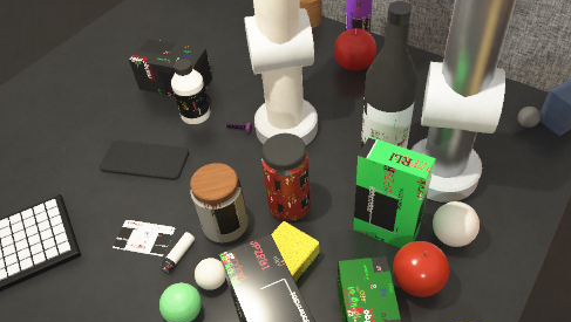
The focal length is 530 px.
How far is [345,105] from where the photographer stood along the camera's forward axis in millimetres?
1009

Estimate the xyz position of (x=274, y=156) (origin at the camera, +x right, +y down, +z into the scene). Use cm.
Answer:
(-1.5, -0.6, 74.8)

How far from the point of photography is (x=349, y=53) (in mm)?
1019

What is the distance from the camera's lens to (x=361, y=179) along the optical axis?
2.376ft

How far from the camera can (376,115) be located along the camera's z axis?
2.597 feet

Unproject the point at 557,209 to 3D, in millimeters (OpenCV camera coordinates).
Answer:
(431, 76, 825)

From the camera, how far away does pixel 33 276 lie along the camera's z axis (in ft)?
2.64

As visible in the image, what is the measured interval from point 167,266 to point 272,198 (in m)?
0.19

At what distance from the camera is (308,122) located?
0.94m

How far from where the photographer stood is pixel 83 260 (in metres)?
0.82

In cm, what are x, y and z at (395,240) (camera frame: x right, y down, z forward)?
(16.6, 12.0, 78.9)

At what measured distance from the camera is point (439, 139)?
2.581 ft

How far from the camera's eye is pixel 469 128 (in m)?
0.74
